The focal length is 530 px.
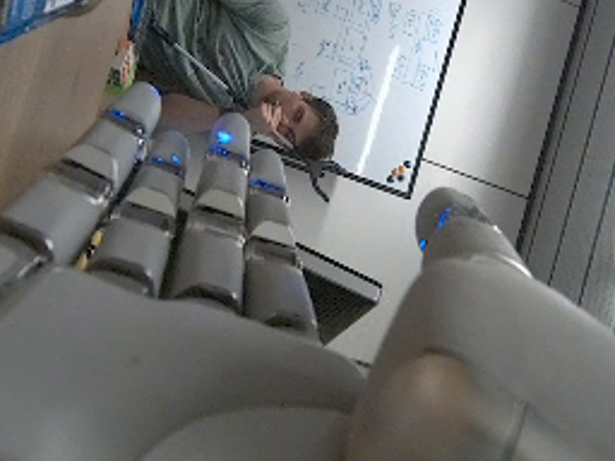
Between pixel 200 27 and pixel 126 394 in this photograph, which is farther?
pixel 200 27

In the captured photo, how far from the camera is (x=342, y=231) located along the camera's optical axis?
221.5 centimetres

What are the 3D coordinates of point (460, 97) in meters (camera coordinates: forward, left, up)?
(2.250, -0.660, 0.539)

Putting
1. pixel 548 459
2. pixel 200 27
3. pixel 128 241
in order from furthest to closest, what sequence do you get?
pixel 200 27 > pixel 128 241 > pixel 548 459

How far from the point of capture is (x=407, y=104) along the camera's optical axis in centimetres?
201.0

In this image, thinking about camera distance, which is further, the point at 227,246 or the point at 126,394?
the point at 227,246

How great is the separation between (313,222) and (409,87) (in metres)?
0.63

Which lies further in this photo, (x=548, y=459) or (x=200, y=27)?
(x=200, y=27)

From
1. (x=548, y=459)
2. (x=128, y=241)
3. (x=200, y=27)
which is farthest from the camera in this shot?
(x=200, y=27)

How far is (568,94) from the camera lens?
2229mm

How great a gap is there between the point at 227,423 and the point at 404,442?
20 millimetres

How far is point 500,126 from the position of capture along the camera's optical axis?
228.9 centimetres

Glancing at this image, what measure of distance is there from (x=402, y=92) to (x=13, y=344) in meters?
2.05

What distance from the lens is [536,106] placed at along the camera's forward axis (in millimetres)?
2304

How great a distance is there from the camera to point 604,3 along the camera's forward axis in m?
2.13

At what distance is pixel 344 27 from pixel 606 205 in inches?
44.21

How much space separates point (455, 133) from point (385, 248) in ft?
1.81

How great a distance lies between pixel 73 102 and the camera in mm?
398

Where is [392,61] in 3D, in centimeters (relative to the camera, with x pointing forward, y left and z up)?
(198.4, -32.7, 60.5)

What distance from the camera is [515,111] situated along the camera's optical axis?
2.29 m

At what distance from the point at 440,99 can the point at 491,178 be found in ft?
1.29

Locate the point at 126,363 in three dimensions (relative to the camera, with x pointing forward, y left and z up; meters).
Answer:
(0.064, 0.021, -0.014)

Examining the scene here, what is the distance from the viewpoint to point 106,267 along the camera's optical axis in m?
0.10
